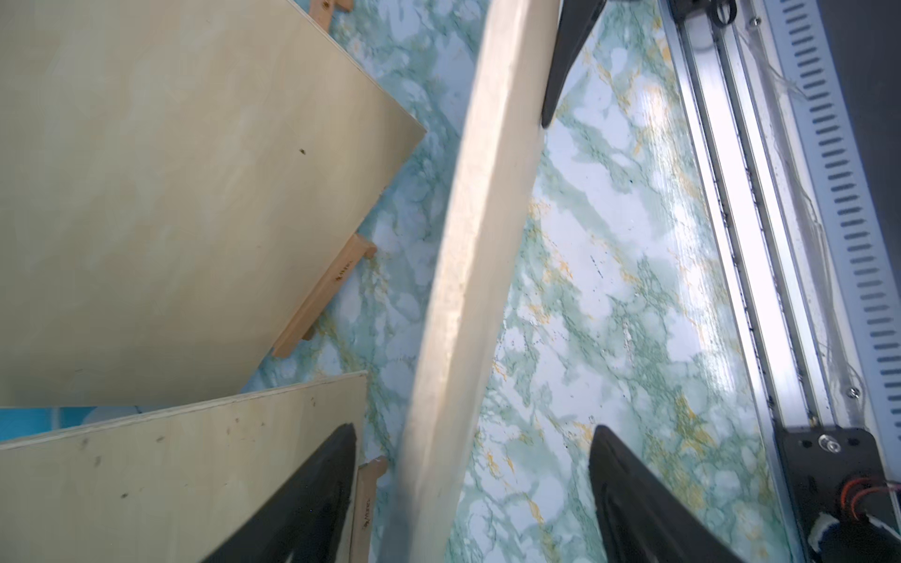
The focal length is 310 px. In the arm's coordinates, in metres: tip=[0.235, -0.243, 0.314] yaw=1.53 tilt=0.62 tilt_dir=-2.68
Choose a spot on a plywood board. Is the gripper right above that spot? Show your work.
Plywood board: at (204, 147)
Going straight down, the gripper lands at: (546, 327)
Error right in the image ≈ -0.274 m
Error up in the image ≈ 0.159 m
Image right, in the arm's axes = (cos(yaw), sin(yaw)) = (cos(1.53), sin(1.53)) = (0.041, 0.999)
Image up, in the arm's axes = (-sin(yaw), cos(yaw)) = (-0.999, 0.041)
Move = error right × image right + error up × image up = -0.274 × (0.041, 0.999) + 0.159 × (-0.999, 0.041) = (-0.170, -0.267) m
Target = tip + move = (0.235, -0.243) + (-0.170, -0.267) = (0.065, -0.510) m
Distance to move = √((-0.170)² + (-0.267)²) = 0.317 m
Lined up (within 0.02 m)? 0.317 ≥ 0.02, so no
